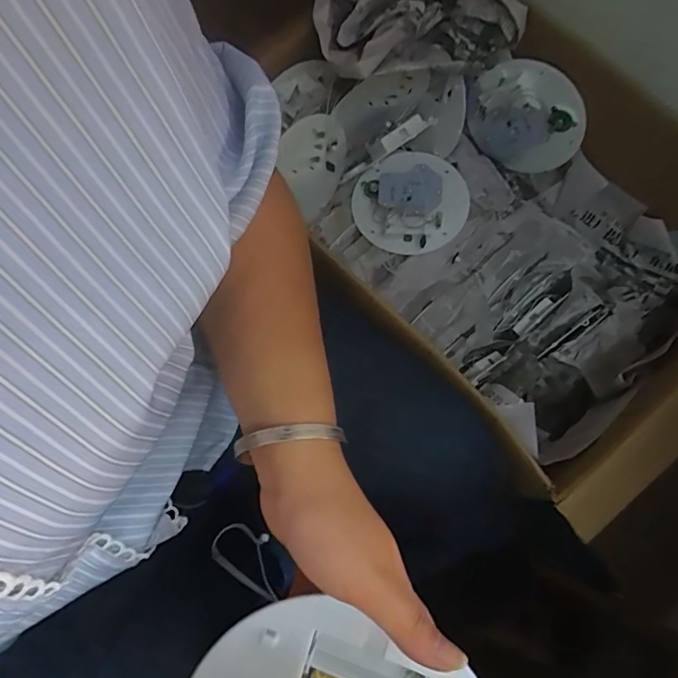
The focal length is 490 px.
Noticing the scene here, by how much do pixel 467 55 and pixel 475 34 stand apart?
2.4 centimetres

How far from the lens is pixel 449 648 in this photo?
20.9 centimetres

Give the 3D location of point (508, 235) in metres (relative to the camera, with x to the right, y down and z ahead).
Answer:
(0.224, -0.136, 0.650)

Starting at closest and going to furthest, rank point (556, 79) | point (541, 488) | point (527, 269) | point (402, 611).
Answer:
point (402, 611) < point (541, 488) < point (556, 79) < point (527, 269)

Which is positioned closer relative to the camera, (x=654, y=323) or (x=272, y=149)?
(x=272, y=149)

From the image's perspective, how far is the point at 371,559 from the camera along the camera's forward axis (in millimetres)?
212

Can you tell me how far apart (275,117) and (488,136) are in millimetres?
473

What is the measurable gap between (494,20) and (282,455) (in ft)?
1.716

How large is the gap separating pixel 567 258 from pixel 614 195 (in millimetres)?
90

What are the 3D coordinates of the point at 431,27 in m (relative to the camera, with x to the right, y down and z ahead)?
(0.110, -0.369, 0.583)

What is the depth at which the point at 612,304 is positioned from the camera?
1.993 feet

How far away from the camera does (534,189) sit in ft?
2.136

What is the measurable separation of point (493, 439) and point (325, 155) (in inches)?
15.87

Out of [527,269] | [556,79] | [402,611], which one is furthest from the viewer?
[527,269]

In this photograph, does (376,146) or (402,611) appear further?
(376,146)

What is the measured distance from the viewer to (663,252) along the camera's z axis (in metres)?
0.576

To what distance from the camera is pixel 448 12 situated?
550 mm

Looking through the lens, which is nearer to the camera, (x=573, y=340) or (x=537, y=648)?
(x=573, y=340)

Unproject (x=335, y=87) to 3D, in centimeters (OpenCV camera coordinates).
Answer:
(-0.5, -30.1, 58.9)

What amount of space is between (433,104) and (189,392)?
526 mm

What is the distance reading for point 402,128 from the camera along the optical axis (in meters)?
0.589

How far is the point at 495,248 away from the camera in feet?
2.123

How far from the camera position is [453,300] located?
2.061ft
